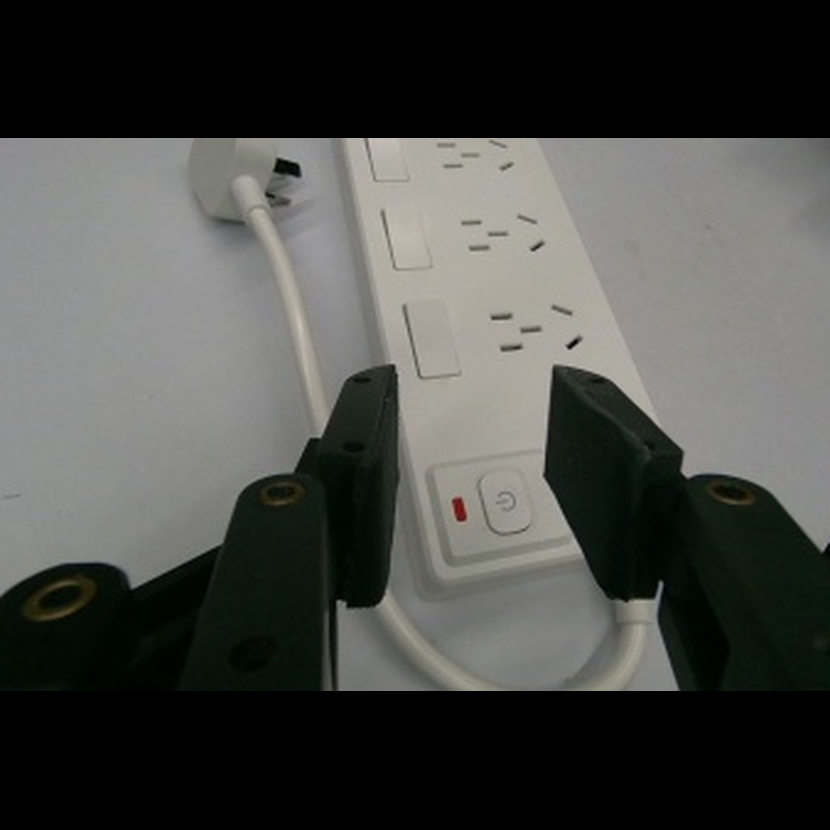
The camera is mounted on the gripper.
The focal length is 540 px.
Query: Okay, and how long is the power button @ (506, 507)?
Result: around 0.018 meters
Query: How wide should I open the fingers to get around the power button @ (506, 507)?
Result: 0.012 meters, roughly.
